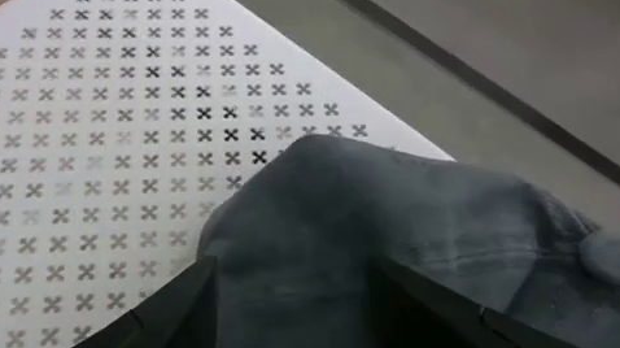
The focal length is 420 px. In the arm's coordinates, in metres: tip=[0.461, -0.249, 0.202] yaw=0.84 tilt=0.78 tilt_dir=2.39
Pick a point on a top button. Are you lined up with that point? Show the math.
Top button: at (615, 262)
Spot straight below the gripper: (298, 288)
Gap right in the picture: about 0.087 m
Gap up in the picture: about 0.006 m
Picture right, in the arm's axes = (cos(yaw), sin(yaw)) = (cos(0.84), sin(0.84)) = (0.667, 0.745)
Picture up, in the arm's axes = (-sin(yaw), cos(yaw)) = (-0.745, 0.667)
Move = gap right * picture right + gap up * picture up = 0.087 * (0.667, 0.745) + 0.006 * (-0.745, 0.667) = (0.054, 0.069) m
Target = tip + move = (0.461, -0.249) + (0.054, 0.069) = (0.515, -0.180) m
Length of the move = sqrt(0.054^2 + 0.069^2) = 0.088 m
Lined up (within 0.02 m)? 0.088 >= 0.02, so no
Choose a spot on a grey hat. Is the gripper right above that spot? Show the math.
Grey hat: at (349, 200)
Spot straight below the gripper: (298, 288)
Gap right in the picture: about 0.015 m
Gap up in the picture: about 0.024 m
Picture right, in the arm's axes = (cos(yaw), sin(yaw)) = (cos(0.84), sin(0.84)) = (0.667, 0.745)
Picture up, in the arm's axes = (-sin(yaw), cos(yaw)) = (-0.745, 0.667)
Move = gap right * picture right + gap up * picture up = 0.015 * (0.667, 0.745) + 0.024 * (-0.745, 0.667) = (-0.008, 0.027) m
Target = tip + move = (0.461, -0.249) + (-0.008, 0.027) = (0.453, -0.222) m
Length of the move = sqrt((-0.008)^2 + 0.027^2) = 0.028 m
Lined up (within 0.02 m)? 0.028 >= 0.02, so no
